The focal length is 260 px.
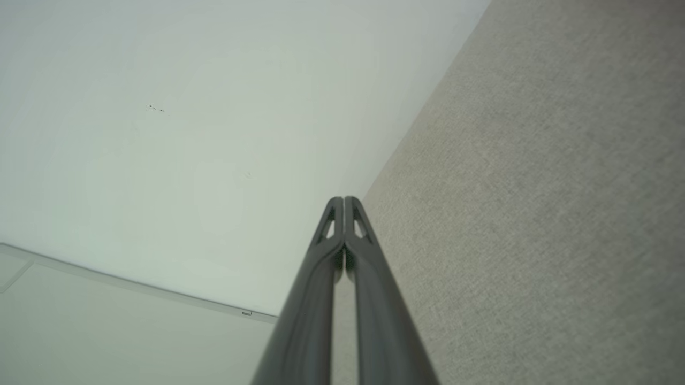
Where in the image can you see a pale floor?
(106,331)

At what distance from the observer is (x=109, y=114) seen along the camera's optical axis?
619 mm

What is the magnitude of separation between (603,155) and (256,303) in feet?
3.65

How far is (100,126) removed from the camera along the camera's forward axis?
2.081 feet

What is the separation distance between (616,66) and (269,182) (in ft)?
2.23

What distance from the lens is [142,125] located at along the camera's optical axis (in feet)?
2.08

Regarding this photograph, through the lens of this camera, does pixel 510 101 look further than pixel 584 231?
Yes

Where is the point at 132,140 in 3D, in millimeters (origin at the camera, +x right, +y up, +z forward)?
(-531, 124, 655)

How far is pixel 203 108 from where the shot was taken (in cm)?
61.2

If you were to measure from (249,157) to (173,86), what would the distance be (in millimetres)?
229

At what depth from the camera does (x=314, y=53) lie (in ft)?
1.80

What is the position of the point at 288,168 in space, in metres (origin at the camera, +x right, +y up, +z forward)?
(-0.139, 0.055, 0.696)

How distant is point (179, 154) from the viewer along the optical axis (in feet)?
2.22

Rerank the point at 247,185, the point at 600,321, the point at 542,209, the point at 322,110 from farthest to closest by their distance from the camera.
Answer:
the point at 247,185 → the point at 322,110 → the point at 542,209 → the point at 600,321

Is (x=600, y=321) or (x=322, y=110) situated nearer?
(x=600, y=321)

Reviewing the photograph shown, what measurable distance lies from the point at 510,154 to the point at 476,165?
0.03 metres

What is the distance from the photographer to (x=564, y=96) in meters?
0.17

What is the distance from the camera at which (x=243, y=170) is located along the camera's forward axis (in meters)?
0.70
